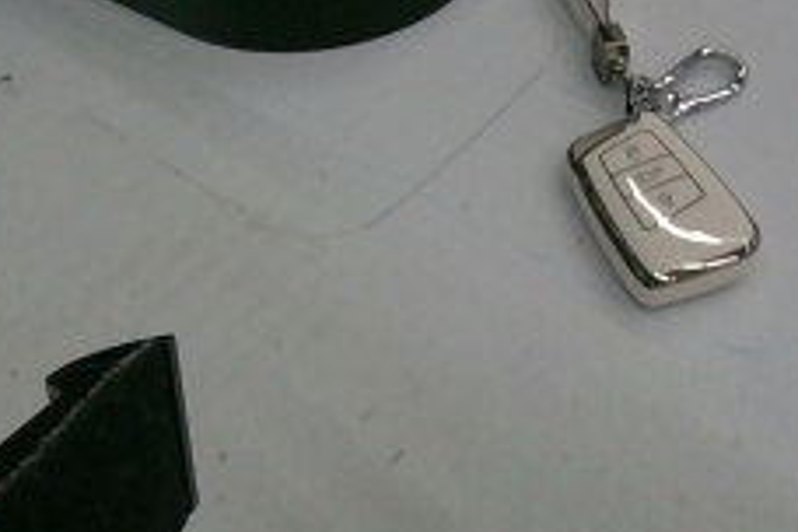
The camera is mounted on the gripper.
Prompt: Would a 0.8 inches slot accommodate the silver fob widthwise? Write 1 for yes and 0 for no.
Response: 0

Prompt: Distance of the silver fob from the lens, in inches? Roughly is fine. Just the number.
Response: 8

